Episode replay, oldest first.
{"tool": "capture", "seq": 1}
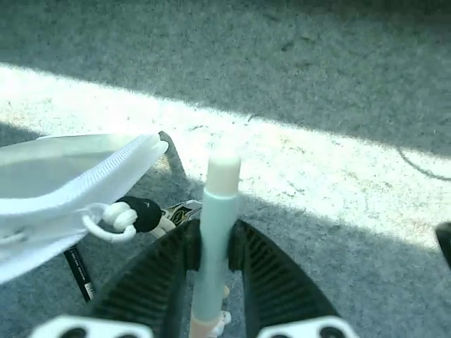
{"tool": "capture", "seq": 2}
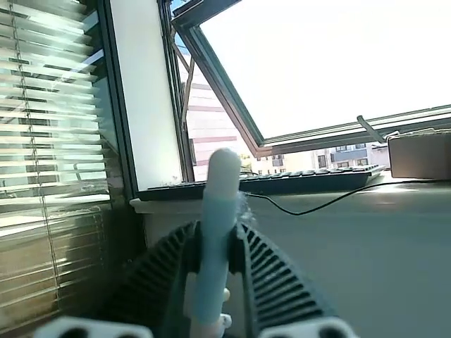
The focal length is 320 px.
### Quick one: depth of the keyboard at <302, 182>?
I'd estimate 43.2 cm.

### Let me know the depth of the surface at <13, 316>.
Approximately 56.4 cm.

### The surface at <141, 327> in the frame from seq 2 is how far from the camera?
It's about 7.4 cm away.

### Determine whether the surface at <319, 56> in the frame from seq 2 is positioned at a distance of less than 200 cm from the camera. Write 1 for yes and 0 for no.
1

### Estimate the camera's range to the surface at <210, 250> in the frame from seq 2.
Estimated at 12.5 cm.

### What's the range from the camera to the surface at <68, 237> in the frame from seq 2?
Estimated at 65.5 cm.

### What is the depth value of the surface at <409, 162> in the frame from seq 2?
Estimated at 36.7 cm.

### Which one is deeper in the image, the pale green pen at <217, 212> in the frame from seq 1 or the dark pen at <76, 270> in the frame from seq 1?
My answer is the dark pen.

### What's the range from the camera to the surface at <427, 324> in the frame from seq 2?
That's 37.9 cm.

